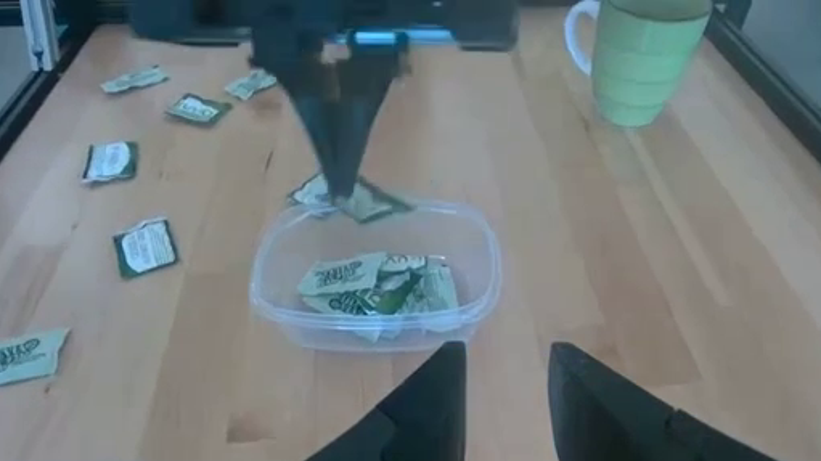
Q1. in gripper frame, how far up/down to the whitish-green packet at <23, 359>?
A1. Shift 9.6 cm down.

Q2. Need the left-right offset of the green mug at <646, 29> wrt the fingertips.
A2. Should be 13.9 cm right.

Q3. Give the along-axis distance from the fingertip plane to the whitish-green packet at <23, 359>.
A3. 18.4 cm.

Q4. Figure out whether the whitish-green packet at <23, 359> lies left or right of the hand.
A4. The answer is left.

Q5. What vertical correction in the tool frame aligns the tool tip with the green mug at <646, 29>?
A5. Go 10.3 cm up.

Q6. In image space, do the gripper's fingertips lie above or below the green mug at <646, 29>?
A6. In the shot, the gripper's fingertips are below the green mug at <646, 29>.

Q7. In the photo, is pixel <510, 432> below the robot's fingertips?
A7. Yes.

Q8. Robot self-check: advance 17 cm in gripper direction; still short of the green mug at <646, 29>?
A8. Yes

